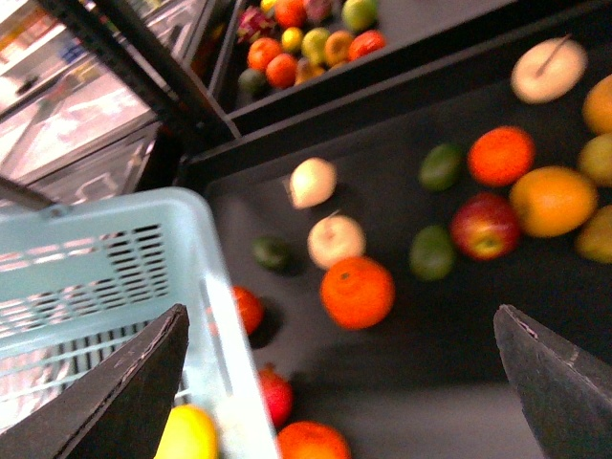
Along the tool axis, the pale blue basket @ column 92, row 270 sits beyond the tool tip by 225 millimetres.
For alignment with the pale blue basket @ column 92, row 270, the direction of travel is left.
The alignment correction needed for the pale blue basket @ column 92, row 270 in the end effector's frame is 217 millimetres to the left and 146 millimetres down.
